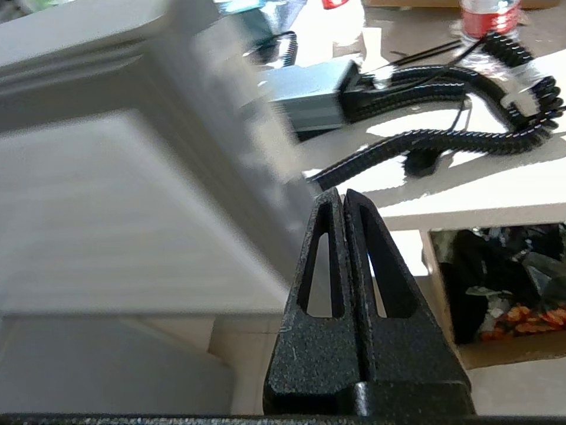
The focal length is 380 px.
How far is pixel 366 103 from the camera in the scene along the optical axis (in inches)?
18.42

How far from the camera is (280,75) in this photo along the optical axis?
492 mm

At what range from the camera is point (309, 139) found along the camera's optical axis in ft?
1.638

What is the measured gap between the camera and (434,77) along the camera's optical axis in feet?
1.505

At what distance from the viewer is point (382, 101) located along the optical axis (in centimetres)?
46.8

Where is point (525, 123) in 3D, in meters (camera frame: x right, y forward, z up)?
(0.264, 0.393, 0.098)

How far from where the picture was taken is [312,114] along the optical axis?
1.548ft

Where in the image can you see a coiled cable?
(461, 139)

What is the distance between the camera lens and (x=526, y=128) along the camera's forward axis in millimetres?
389

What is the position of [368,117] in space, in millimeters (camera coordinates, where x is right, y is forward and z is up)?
(110, 482, 123)

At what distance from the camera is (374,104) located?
0.470 metres
